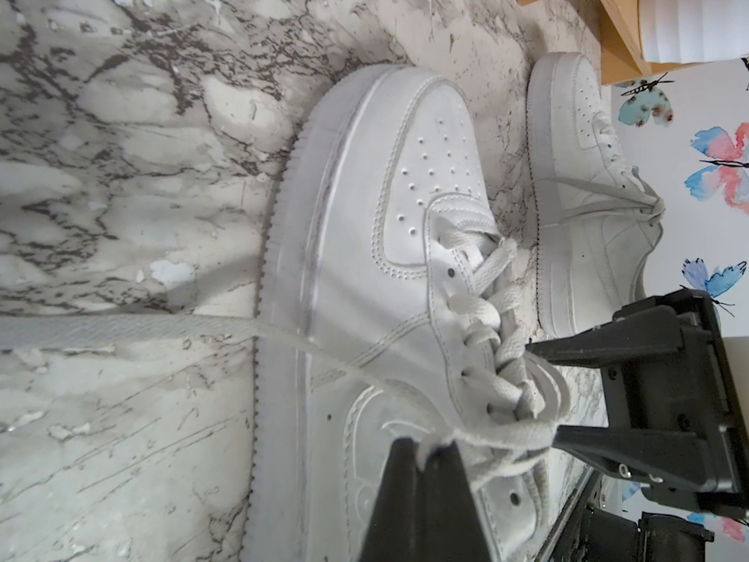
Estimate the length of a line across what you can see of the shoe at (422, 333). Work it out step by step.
Physical size ≈ 10.1 cm
Endpoints: (263, 321), (526, 342)
Size in pixels = √((526 − 263)² + (342 − 321)²) = 264 px
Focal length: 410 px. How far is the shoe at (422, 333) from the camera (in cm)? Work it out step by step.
Depth = focal length × physical size / size in pixels = 410 × 10.1 / 264 = 15.7 cm
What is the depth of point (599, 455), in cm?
21.2
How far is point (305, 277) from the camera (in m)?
0.160
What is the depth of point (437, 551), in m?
0.063
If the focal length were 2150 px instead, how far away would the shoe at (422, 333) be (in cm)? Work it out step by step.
Depth = focal length × physical size / size in pixels = 2150 × 10.1 / 264 = 82.3 cm
